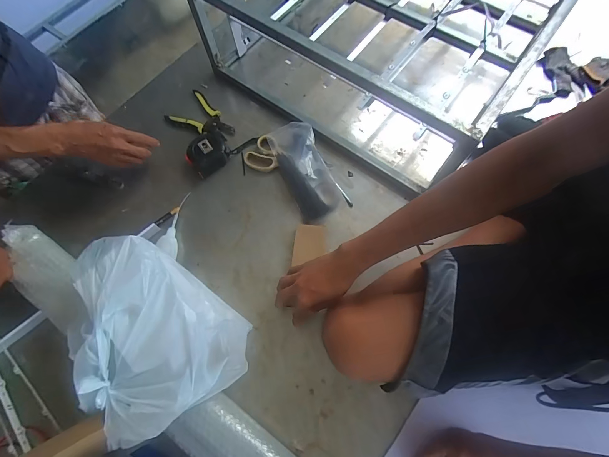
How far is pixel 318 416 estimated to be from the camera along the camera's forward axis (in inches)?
18.62

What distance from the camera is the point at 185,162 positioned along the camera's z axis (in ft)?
1.99

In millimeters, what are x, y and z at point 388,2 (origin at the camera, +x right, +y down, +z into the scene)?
(201, -539, 699)

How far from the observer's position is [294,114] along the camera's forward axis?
2.187 ft

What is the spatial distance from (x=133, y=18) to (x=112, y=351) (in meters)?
1.31

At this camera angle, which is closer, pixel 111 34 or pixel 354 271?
pixel 354 271

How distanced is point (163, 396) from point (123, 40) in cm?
144.4

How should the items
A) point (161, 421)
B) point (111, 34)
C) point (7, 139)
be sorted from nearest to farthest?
point (161, 421) → point (7, 139) → point (111, 34)

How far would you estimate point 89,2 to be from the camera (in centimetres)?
96.5

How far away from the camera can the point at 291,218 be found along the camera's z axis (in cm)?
59.2

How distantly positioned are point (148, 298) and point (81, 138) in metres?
0.33

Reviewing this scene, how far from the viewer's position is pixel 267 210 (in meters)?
0.60

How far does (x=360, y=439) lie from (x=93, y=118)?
892 millimetres

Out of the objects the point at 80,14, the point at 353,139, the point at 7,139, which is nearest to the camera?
the point at 7,139

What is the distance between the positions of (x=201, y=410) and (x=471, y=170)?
49.6 cm

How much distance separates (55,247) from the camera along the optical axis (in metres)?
0.53

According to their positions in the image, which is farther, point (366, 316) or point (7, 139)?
point (7, 139)

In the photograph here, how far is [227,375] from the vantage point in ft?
1.37

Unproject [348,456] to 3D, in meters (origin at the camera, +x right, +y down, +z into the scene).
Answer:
(0.068, 0.353, 0.454)

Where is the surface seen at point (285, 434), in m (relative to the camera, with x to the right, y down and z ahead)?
(-0.031, 0.330, 0.469)

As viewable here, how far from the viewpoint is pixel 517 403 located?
45.9 centimetres

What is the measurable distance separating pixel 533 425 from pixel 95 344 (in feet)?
2.08

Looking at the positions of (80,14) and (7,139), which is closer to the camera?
(7,139)
